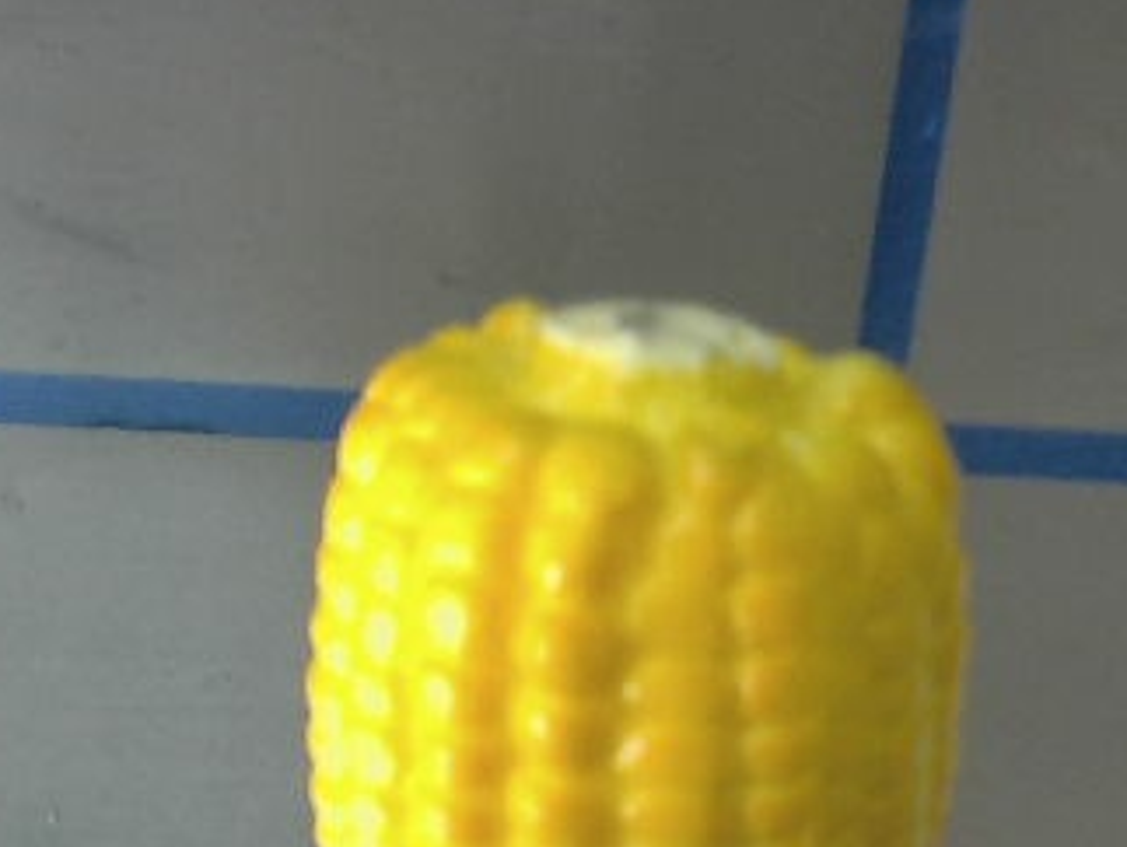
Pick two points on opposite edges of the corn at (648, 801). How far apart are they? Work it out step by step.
Physical span ≈ 4.8 cm
Edges: (313, 801), (946, 801)
Span in pixels = 946 - 313 = 633 px
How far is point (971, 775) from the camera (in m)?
0.319
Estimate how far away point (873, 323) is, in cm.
29.0
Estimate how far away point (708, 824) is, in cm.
11.0
